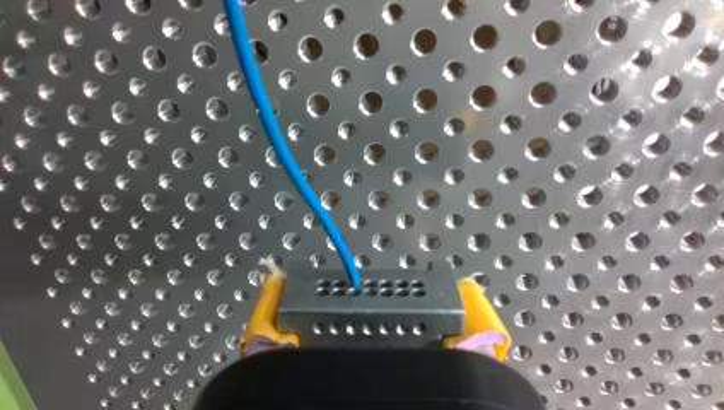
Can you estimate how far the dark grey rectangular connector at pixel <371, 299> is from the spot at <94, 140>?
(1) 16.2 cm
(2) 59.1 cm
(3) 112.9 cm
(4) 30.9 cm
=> 1
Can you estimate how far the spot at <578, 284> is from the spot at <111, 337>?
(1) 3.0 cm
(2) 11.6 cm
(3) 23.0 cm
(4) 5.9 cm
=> 3
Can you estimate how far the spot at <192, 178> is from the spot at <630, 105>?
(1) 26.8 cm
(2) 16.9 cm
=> 2
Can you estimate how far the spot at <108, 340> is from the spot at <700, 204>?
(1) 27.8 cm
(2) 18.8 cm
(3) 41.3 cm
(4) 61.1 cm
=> 1
